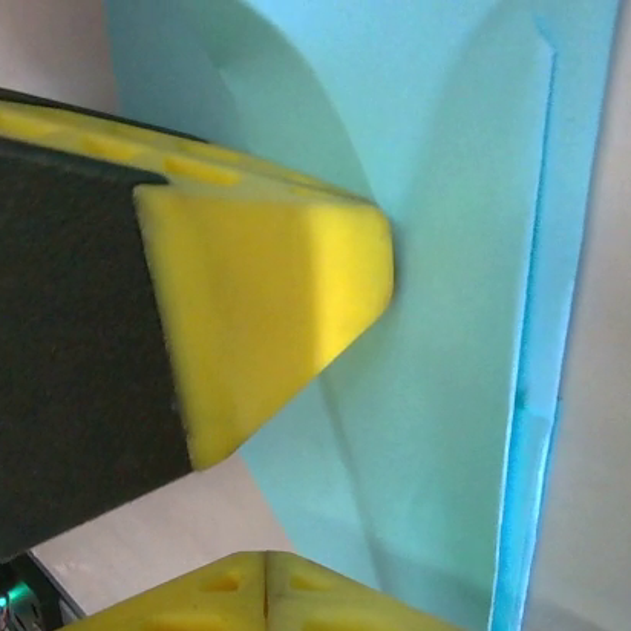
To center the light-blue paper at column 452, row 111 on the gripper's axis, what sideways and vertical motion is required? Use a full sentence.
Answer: In the end effector's frame, pointing the fingers straight at the light-blue paper at column 452, row 111 calls for a shift of 0.9 inches to the right and 2.6 inches up.
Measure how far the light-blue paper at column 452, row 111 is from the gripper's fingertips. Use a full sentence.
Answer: The distance separating the light-blue paper at column 452, row 111 from the fingertips is 2.9 inches.
